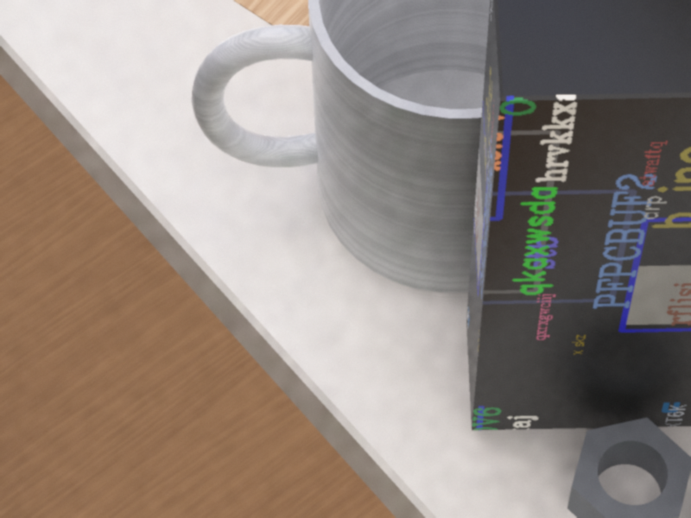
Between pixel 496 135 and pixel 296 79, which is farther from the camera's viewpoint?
pixel 296 79

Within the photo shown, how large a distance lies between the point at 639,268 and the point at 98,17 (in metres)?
0.247

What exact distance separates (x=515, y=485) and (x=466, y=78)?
0.145 metres

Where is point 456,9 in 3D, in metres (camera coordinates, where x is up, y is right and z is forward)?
(0.079, 0.035, 0.666)

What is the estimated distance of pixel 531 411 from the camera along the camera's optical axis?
62.2cm

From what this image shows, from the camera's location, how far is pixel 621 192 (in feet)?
1.686

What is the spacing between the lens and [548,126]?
0.488 m

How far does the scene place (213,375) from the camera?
5.027 feet

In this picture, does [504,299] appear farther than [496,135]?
Yes

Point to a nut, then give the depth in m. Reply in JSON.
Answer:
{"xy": [632, 451], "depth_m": 0.620}

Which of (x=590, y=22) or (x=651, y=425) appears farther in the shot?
(x=651, y=425)

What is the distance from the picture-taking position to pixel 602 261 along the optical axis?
0.544 metres

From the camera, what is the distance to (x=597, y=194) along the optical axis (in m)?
0.515

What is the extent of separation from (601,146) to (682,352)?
0.114m

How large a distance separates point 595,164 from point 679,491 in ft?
0.465

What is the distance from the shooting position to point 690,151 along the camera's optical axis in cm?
49.8

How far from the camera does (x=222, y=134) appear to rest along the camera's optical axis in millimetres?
637

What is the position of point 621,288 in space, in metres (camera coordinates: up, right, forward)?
(-0.008, 0.074, 0.557)
